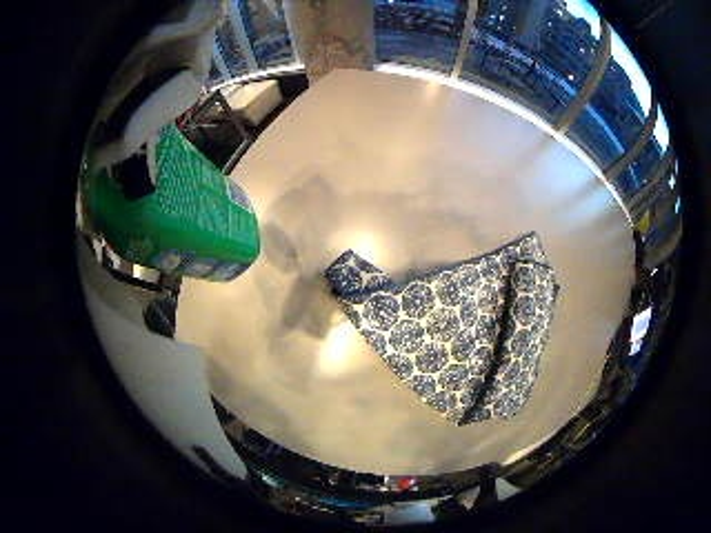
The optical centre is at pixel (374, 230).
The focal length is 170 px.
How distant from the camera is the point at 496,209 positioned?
25.1cm

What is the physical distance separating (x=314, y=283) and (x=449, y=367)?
202 mm

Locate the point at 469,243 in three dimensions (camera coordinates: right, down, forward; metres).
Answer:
(0.138, 0.031, 0.230)

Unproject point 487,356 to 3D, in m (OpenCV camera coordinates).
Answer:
(0.143, 0.174, 0.152)

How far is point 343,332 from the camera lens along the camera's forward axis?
187 millimetres

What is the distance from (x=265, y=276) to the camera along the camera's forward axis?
21.1 centimetres

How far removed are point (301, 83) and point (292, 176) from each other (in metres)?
1.99

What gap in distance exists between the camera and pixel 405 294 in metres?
0.18

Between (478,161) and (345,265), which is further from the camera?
(478,161)

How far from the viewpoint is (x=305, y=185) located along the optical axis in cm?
26.6

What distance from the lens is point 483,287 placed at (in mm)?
201

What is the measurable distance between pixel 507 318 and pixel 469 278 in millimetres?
80

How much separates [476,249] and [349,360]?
0.23 metres

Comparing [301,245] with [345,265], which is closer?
[345,265]

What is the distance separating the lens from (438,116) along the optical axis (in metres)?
0.34

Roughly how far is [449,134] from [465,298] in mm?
316

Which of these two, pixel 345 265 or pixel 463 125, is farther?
pixel 463 125

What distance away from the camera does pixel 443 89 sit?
388mm

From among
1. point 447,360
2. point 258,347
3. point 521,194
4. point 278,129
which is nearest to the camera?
point 447,360

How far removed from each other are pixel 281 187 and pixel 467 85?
178.1 centimetres

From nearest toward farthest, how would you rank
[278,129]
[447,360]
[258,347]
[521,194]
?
1. [447,360]
2. [258,347]
3. [521,194]
4. [278,129]

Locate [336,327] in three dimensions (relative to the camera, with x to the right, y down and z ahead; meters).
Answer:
(-0.053, 0.135, 0.189)

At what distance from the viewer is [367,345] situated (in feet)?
0.60
